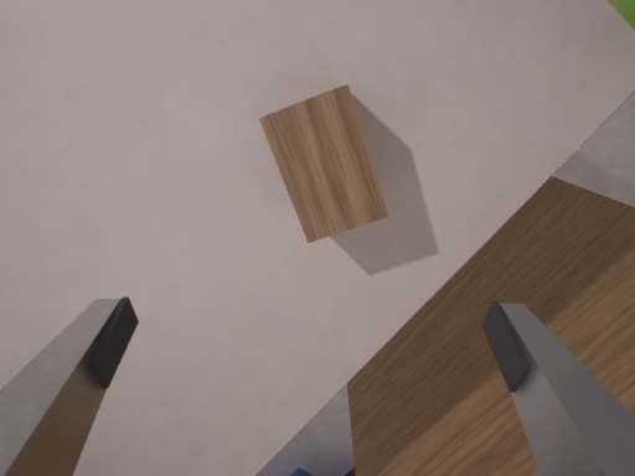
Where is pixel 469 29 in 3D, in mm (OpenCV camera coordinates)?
(106, -146, 269)

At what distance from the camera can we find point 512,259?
2.739ft

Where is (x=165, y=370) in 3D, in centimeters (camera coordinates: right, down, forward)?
(-14.9, 12.9, 37.6)

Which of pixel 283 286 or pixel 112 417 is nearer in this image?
pixel 283 286

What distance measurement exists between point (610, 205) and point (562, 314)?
0.230 m

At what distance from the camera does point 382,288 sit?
1.124 feet

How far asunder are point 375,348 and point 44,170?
322mm

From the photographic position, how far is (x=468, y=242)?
326 mm

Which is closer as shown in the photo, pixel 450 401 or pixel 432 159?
pixel 432 159

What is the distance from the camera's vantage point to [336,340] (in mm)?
363

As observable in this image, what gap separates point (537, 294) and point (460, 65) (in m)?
0.589

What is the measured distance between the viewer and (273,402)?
0.390 m

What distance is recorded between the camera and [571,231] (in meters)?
0.744

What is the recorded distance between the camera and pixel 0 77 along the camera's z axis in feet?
0.924

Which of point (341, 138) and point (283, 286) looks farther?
point (283, 286)

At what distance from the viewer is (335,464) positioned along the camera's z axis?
1608 millimetres

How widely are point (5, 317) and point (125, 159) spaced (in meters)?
0.201

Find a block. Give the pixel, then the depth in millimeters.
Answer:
(325,164), 247 millimeters
